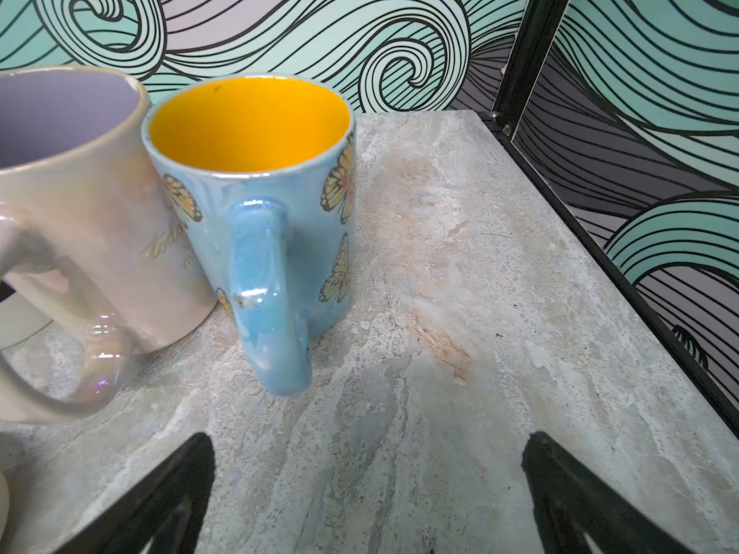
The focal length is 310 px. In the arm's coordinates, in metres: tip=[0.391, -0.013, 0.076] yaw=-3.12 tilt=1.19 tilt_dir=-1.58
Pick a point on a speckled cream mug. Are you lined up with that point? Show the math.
Speckled cream mug: pixel (33, 178)
Going straight down, the gripper lands at: (351, 492)
Gap right in the picture ≈ -0.108 m
Gap up in the picture ≈ 0.063 m
Picture right, in the arm's axes = (cos(yaw), sin(yaw)) = (cos(-3.12), sin(-3.12)) = (-1.000, -0.022)
Picture up, in the arm's axes = (-sin(yaw), cos(yaw)) = (0.022, -1.000)
Move = gap right × picture right + gap up × picture up = -0.108 × (-1.000, -0.022) + 0.063 × (0.022, -1.000) = (0.109, -0.061) m
Goal = tip + move = (0.391, -0.013) + (0.109, -0.061) = (0.500, -0.074) m
Distance to move = √(0.109² + (-0.061)²) = 0.125 m
Lined up (within 0.02 m)? 0.125 ≥ 0.02, so no
